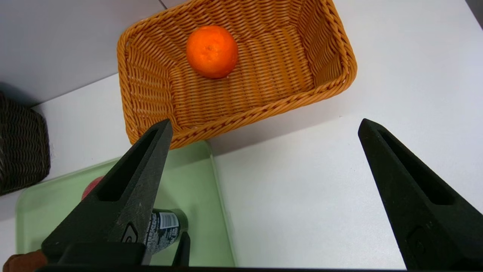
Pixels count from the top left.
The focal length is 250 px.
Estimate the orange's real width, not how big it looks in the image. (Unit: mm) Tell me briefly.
Best guess: 71 millimeters.
